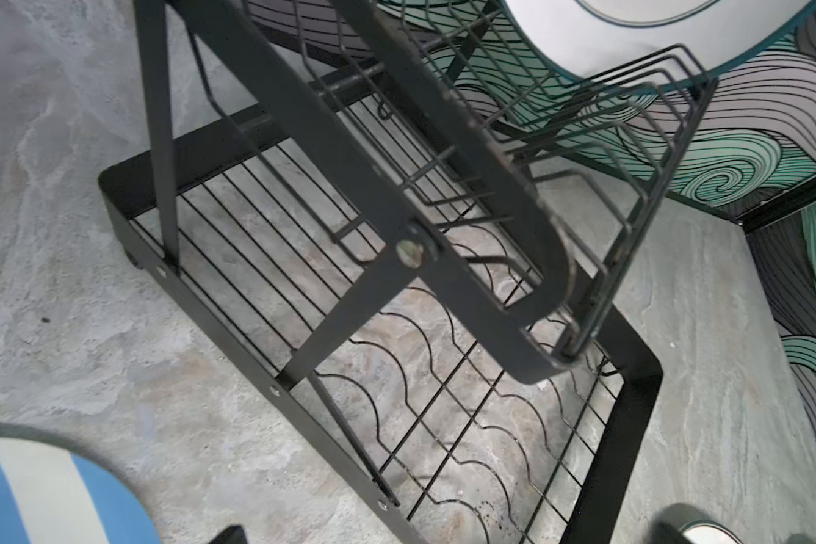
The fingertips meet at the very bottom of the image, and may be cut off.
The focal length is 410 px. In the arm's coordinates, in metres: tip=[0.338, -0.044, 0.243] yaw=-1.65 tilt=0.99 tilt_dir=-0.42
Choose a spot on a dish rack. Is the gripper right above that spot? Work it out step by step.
Dish rack: pixel (414, 395)
Going straight down, the gripper lands at: (295, 517)
Offset right in the picture ≈ 0.082 m
Offset up in the picture ≈ 0.085 m
Picture right, in the arm's axes = (cos(yaw), sin(yaw)) = (cos(-1.65), sin(-1.65)) = (-0.079, -0.997)
Picture up, in the arm's axes = (-sin(yaw), cos(yaw)) = (0.997, -0.079)
Move = offset right · picture right + offset up · picture up = 0.082 · (-0.079, -0.997) + 0.085 · (0.997, -0.079) = (0.078, -0.088) m
New position = tip + move = (0.338, -0.044) + (0.078, -0.088) = (0.416, -0.132) m
Distance to move = √(0.078² + (-0.088)²) = 0.118 m
Lined up (within 0.02 m)? 0.118 ≥ 0.02, so no
